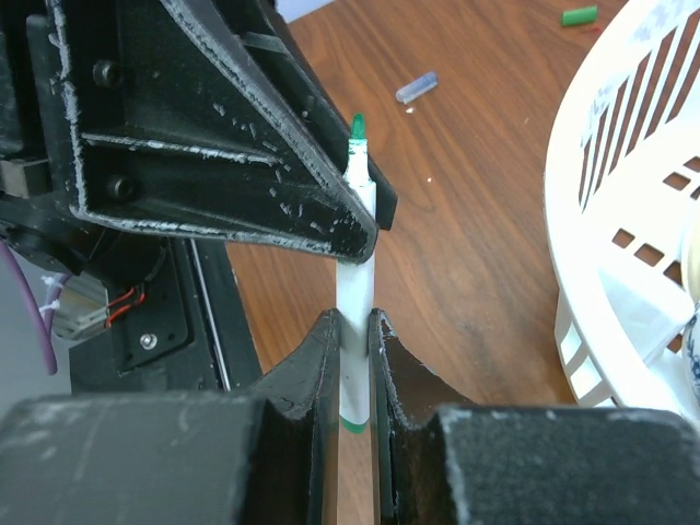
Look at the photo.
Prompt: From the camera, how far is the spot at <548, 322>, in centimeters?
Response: 30.6 centimeters

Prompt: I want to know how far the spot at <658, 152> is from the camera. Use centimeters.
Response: 32.4 centimeters

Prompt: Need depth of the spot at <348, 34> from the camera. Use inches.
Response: 19.5 inches

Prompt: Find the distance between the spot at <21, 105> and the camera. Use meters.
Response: 0.106 meters

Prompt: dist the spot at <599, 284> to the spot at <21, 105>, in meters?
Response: 0.182 meters

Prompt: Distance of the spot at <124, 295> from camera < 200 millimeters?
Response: No

